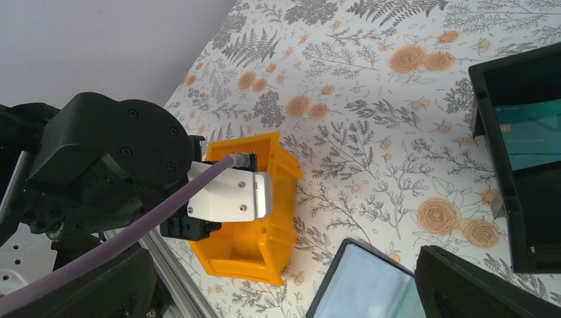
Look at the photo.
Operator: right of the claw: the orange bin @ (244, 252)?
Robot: nope
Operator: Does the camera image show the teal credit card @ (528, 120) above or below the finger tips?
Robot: The teal credit card @ (528, 120) appears above the finger tips in the camera image.
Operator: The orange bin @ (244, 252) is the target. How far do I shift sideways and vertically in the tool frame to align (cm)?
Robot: Move 6.2 centimetres to the left and 21.8 centimetres down.
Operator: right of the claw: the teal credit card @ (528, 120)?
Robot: yep
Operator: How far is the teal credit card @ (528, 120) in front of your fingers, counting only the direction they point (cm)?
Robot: Around 20.3 centimetres to go.
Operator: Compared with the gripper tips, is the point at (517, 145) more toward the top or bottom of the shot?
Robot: The point at (517, 145) is nearer the top of the shot than the gripper tips.
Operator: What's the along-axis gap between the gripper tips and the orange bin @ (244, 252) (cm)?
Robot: 23.7 centimetres.
